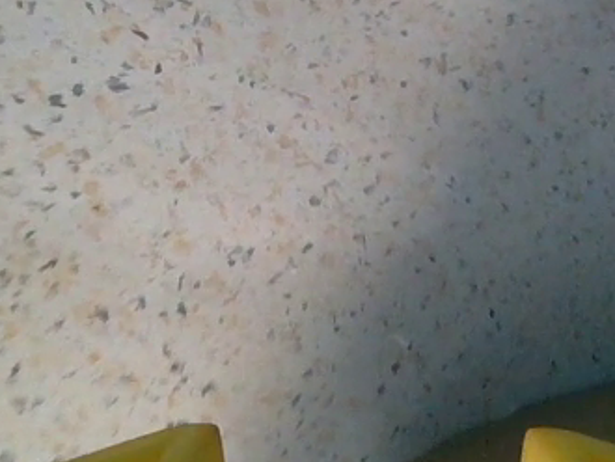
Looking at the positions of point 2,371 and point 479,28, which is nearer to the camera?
point 2,371

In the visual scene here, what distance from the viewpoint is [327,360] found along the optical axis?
18.2 cm

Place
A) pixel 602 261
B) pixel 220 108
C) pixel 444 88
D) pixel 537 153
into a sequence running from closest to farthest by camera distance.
pixel 220 108 → pixel 444 88 → pixel 537 153 → pixel 602 261

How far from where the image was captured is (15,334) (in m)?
0.144

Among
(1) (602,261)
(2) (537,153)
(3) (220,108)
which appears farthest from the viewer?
(1) (602,261)

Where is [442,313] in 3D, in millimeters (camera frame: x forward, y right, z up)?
(200, 38, -23)

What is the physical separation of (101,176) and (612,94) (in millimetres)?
164

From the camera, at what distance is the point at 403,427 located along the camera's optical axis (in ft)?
0.648

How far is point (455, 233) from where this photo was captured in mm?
199

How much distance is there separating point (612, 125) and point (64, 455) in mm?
185

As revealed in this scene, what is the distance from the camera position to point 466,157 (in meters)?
0.198

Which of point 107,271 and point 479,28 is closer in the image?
point 107,271

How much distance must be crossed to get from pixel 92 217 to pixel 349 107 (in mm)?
66

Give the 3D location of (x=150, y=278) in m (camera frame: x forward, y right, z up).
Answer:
(0.157, -0.033, -0.010)

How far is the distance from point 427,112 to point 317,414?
0.082 m

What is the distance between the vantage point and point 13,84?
13.9 centimetres

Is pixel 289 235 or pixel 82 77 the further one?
pixel 289 235

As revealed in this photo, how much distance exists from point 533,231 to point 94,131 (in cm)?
13.2

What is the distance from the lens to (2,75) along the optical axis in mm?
137

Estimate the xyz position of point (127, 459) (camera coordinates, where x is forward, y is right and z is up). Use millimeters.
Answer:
(83, -20, -25)

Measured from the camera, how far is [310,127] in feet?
0.564

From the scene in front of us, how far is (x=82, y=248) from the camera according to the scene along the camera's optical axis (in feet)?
0.488

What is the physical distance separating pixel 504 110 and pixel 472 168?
0.020m
